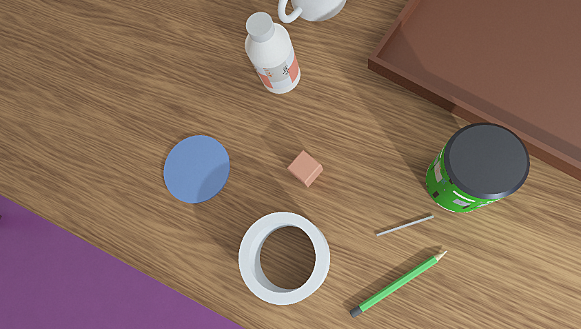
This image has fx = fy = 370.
closest between the coaster at x=196, y=169 and point x=265, y=56	Point x=265, y=56
nearest to cam (point x=576, y=238|point x=408, y=40)	Point x=576, y=238
viewer distance to the block at x=305, y=168	452 millimetres
deeper of point x=165, y=176 and point x=554, y=137	Point x=165, y=176
point x=314, y=168 z distance from camera	450 millimetres
point x=354, y=178 depth estimate	469 millimetres
